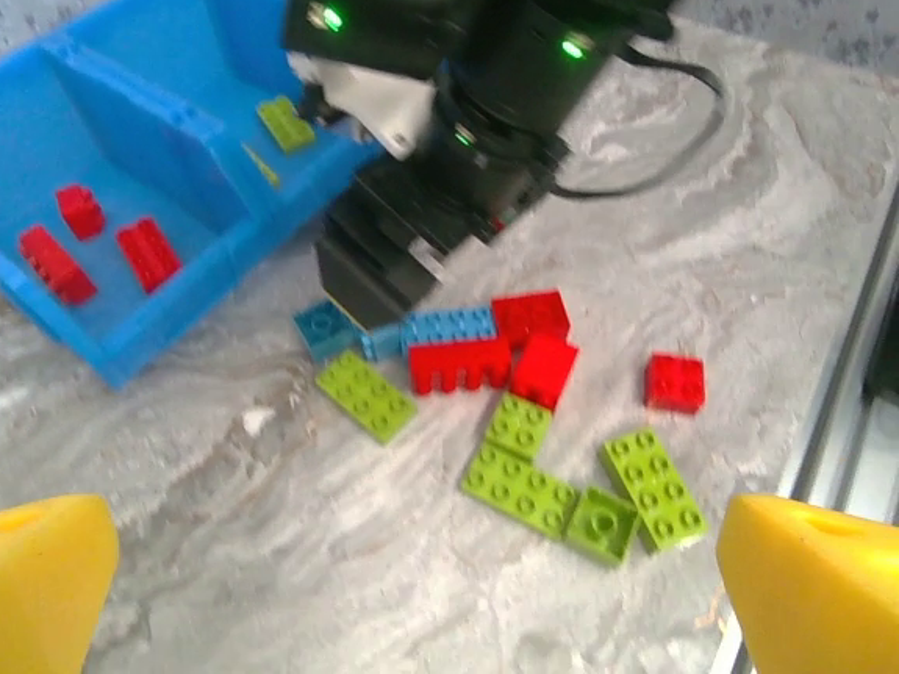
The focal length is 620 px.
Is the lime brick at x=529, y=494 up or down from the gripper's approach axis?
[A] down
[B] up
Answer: A
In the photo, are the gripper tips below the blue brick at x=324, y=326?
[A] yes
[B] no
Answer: A
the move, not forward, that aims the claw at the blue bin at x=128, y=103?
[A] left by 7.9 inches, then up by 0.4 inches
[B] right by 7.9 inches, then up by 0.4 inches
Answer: A
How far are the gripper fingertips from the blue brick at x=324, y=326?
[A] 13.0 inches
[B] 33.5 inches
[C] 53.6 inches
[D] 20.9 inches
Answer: A
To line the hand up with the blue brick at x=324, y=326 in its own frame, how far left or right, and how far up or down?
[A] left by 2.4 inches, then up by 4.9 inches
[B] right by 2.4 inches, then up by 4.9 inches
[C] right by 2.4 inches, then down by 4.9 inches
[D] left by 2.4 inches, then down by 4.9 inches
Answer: D
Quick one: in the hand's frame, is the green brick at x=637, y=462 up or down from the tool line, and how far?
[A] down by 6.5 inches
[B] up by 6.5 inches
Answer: A
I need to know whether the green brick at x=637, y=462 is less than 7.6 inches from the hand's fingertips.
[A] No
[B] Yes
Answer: A
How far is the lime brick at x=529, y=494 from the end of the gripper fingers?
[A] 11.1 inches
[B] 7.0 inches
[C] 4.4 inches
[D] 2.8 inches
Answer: A
